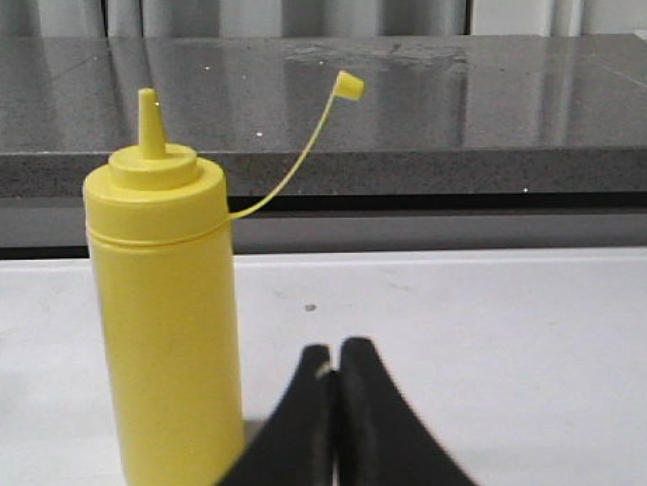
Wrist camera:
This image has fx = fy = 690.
Query: Report the depth value at the spot at pixel (230, 431).
Result: Approximately 35.7 centimeters.
Query: What's the camera depth reading for the spot at pixel (322, 468)?
Result: Approximately 7.8 centimeters.
Query: Where along the depth axis is the spot at pixel (503, 472), counting from the camera?
Result: I'd say 37.4 centimeters.
